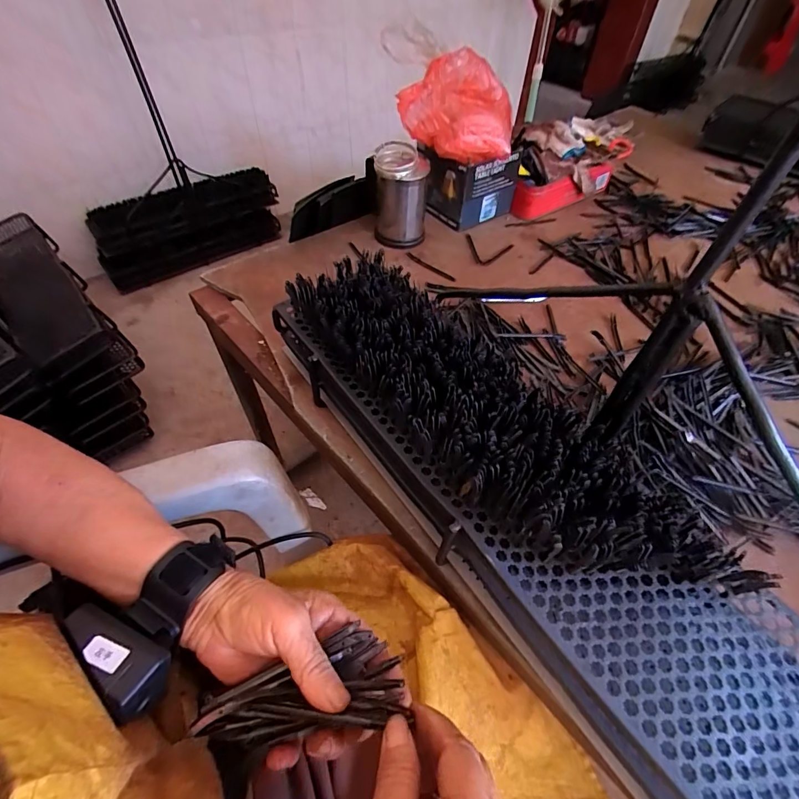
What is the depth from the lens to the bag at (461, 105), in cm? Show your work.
Edges: (464, 46), (465, 164)
True size across the line of sight ≈ 18.0 cm
Size in pixels = √((465 - 464)² + (164 - 46)²) = 118 px
Focal length ≈ 420 px
Depth = focal length × true size / size in pixels = 420 × 18.0 / 118 = 64.1 cm
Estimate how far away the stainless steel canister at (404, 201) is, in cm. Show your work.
Edges: (401, 140), (401, 249)
True size across the line of sight ≈ 16.8 cm
Size in pixels = 249 - 140 = 109 px
Depth = focal length × true size / size in pixels = 420 × 16.8 / 109 = 64.7 cm
